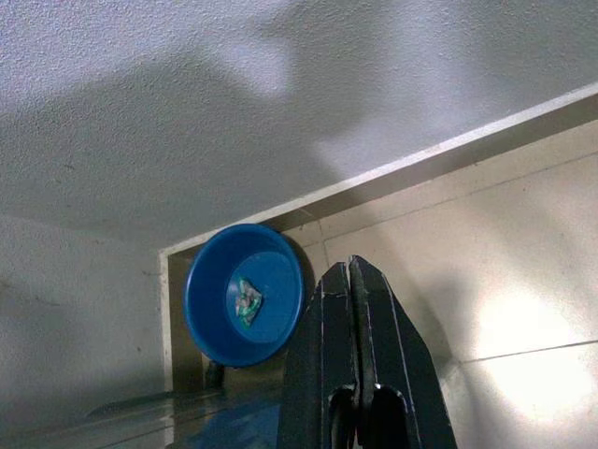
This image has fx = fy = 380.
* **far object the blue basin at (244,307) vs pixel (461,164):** the blue basin at (244,307)
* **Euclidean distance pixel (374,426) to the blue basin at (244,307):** 78.7 cm
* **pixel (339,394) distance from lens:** 6.5 cm
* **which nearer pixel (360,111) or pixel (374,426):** pixel (374,426)
